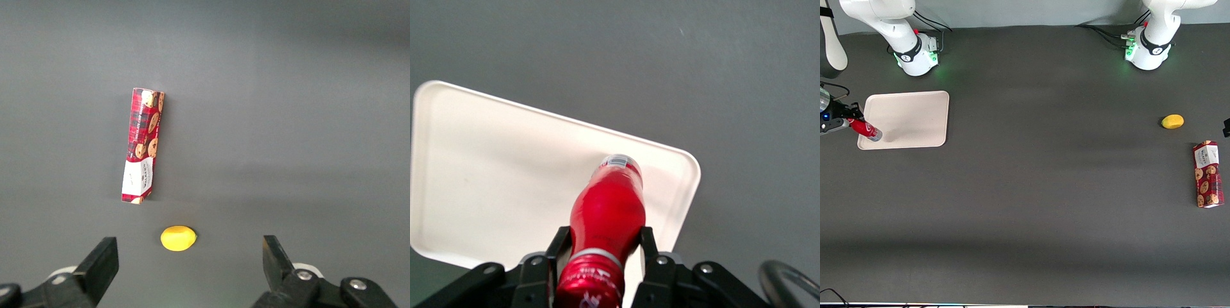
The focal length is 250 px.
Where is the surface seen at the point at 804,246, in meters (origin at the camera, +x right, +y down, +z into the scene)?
(0.272, 0.134, 0.357)

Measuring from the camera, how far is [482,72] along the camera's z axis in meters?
0.31

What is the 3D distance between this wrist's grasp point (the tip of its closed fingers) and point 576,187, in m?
0.19

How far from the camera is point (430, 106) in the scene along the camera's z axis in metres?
0.32

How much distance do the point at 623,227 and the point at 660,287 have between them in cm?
4.8

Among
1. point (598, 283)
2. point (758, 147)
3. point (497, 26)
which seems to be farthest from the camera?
point (758, 147)

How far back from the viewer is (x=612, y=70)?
0.30 m

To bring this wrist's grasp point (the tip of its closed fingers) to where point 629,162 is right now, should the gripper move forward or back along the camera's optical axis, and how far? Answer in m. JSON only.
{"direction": "forward", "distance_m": 0.094}

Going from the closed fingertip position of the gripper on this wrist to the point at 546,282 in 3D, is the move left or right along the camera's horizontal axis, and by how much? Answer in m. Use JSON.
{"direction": "left", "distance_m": 0.018}

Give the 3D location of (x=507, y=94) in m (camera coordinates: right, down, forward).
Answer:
(-0.140, -0.076, 0.312)

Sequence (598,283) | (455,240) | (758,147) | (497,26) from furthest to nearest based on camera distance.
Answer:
(455,240) → (758,147) → (497,26) → (598,283)

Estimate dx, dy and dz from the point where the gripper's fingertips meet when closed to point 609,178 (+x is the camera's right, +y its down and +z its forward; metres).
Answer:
(0.004, -0.037, 0.015)

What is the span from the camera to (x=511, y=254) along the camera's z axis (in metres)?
0.37

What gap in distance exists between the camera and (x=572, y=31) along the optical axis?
0.960 feet

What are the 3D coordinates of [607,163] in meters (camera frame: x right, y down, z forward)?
(-0.010, 0.009, 0.240)

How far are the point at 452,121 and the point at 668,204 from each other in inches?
12.16

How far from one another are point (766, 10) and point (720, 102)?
11.3cm

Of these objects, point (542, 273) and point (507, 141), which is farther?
point (507, 141)

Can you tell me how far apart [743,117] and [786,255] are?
22.2 cm

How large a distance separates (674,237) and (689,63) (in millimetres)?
238

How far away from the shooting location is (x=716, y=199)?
1.122 feet

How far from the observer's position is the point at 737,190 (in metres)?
0.34

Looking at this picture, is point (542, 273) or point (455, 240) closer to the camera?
point (542, 273)

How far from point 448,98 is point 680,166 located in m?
0.31

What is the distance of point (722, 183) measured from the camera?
33.6 centimetres

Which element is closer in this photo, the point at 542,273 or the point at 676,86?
the point at 542,273

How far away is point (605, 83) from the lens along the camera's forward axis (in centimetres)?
30.7
